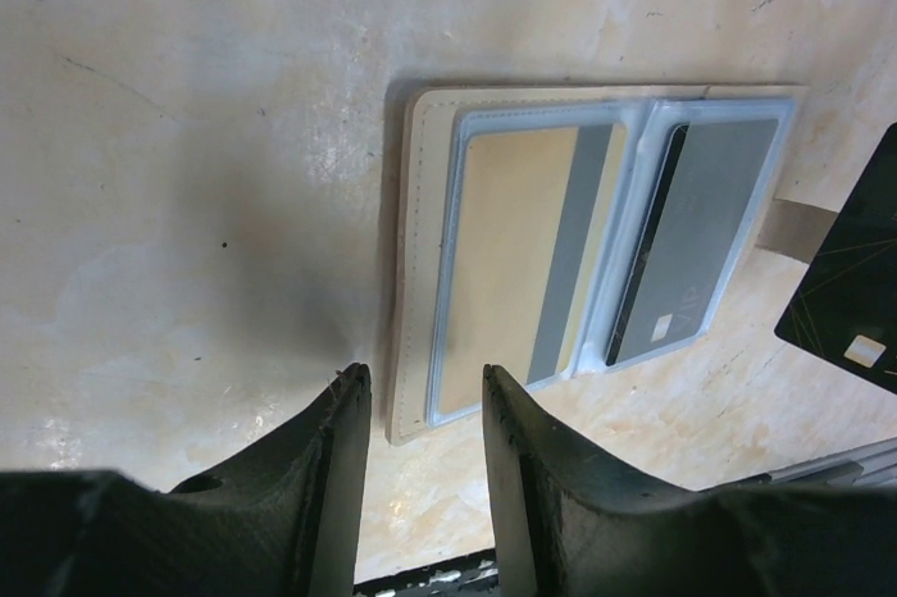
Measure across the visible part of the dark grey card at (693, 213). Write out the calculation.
Physical size ≈ 8.5 cm
Opposite edges: (642, 354), (727, 121)
Apparent size = √((727 − 642)² + (354 − 121)²) = 248 px
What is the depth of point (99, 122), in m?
0.098
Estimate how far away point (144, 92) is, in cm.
9.9
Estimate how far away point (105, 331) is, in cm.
11.7
